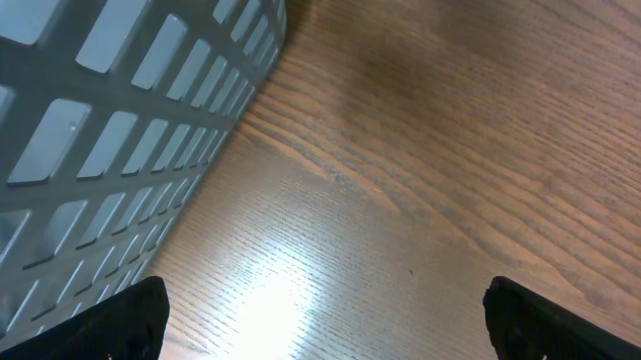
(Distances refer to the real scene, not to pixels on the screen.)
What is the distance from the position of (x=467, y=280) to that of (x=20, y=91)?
0.289 meters

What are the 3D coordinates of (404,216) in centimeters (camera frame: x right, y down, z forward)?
(7.0, 3.1, 27.1)

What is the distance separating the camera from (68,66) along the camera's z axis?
0.267ft

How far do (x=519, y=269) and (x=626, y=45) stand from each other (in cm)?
19.3

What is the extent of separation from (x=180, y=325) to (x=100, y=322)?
0.256 m

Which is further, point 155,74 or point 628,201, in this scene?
point 628,201

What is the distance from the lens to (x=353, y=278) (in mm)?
277

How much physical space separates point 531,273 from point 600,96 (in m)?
0.150

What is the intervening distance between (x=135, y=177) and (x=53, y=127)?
0.062m

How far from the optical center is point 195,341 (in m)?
0.293

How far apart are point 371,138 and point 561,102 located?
0.152 m

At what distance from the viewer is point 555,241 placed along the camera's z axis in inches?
10.23

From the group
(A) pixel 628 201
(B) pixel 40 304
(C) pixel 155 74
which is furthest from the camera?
(A) pixel 628 201

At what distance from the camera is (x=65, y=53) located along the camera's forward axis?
0.079 meters

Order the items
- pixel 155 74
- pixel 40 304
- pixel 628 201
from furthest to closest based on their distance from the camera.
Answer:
pixel 628 201 > pixel 40 304 > pixel 155 74

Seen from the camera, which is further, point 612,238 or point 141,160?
point 612,238

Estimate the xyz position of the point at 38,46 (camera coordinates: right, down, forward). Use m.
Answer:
(-0.062, -0.029, 0.072)

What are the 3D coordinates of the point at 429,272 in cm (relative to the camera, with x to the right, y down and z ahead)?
(9.0, 7.7, 27.1)

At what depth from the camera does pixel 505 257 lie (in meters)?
0.264

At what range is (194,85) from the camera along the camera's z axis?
146 millimetres

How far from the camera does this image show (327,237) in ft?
0.913

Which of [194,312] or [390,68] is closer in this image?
[390,68]

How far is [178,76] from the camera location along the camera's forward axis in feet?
0.426
